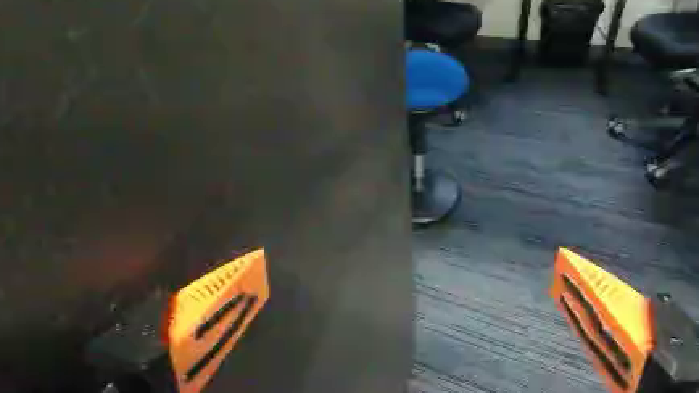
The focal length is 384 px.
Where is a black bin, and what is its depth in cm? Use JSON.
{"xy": [569, 31], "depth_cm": 248.0}
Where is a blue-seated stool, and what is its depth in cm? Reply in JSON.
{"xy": [432, 81], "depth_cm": 118.5}
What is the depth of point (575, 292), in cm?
16.0
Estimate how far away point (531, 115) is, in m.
2.094
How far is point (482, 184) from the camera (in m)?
1.635
